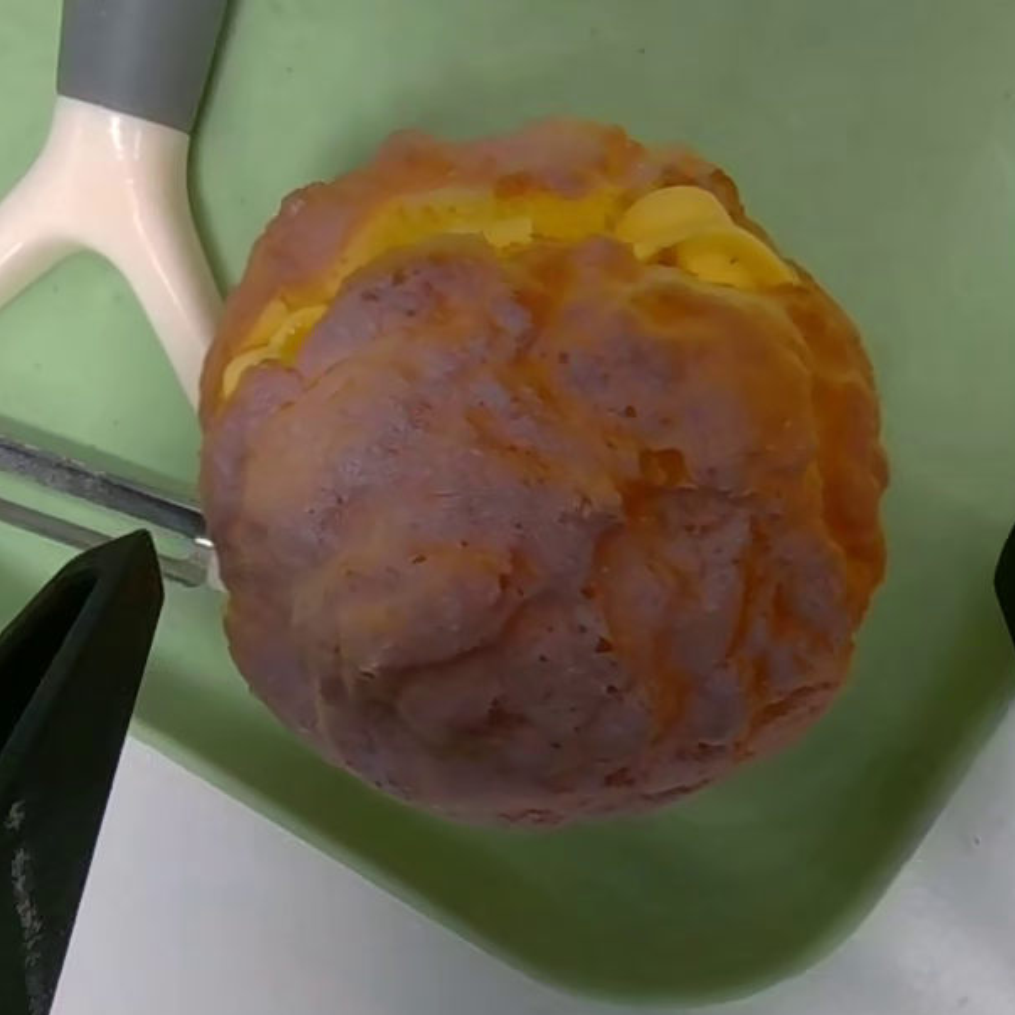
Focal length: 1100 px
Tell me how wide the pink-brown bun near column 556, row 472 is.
roughly 6.8 centimeters
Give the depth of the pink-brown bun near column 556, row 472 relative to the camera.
roughly 9.3 centimeters
